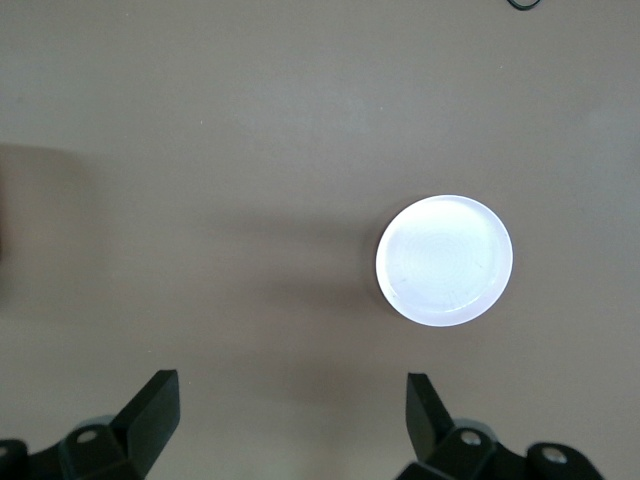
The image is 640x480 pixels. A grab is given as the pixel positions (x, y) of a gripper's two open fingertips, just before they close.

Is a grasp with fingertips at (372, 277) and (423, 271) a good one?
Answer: Yes

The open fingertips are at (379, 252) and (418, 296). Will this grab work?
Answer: No

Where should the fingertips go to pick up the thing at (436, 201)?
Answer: [[369, 272], [429, 277]]

